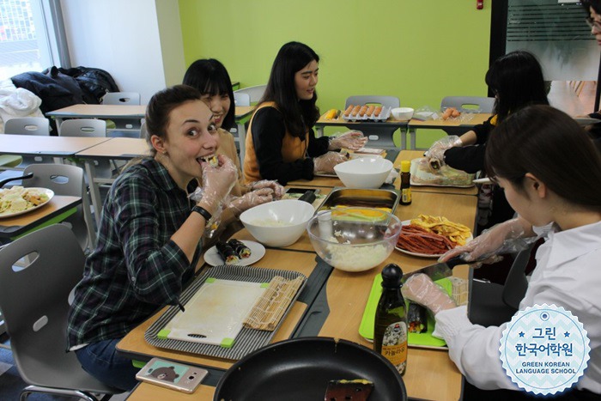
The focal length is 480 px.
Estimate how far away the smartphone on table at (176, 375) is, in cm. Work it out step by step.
Opposite edges: (141, 368), (201, 382)
True size ≈ 14.5 cm
Apparent size = √((201 − 141)² + (382 − 368)²) = 62 px
Depth = focal length × true size / apparent size = 480 × 14.5 / 62 = 112.3 cm
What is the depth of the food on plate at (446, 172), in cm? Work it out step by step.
Opposite edges: (411, 172), (475, 175)
True size ≈ 32.0 cm
Apparent size = √((475 − 411)² + (175 − 172)²) = 64 px
Depth = focal length × true size / apparent size = 480 × 32.0 / 64 = 240.0 cm
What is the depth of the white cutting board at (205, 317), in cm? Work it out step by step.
Opposite edges: (157, 336), (267, 284)
True size ≈ 33.9 cm
Apparent size = √((267 − 157)² + (336 − 284)²) = 122 px
Depth = focal length × true size / apparent size = 480 × 33.9 / 122 = 133.4 cm
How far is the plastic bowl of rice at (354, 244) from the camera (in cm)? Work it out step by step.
Opposite edges: (307, 230), (401, 230)
True size ≈ 33.6 cm
Apparent size = 401 − 307 = 94 px
Depth = focal length × true size / apparent size = 480 × 33.6 / 94 = 171.6 cm
